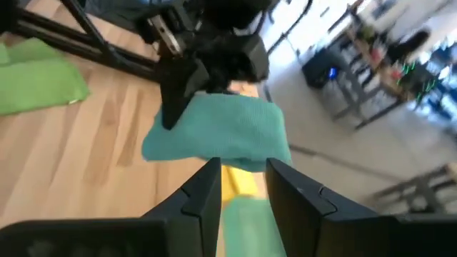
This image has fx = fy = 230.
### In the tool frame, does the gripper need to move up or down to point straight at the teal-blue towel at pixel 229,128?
down

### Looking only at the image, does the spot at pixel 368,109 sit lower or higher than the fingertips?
higher

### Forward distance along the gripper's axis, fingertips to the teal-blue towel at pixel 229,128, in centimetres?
10.5

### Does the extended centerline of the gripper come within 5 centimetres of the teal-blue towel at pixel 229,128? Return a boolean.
true

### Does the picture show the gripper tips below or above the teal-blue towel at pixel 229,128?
below

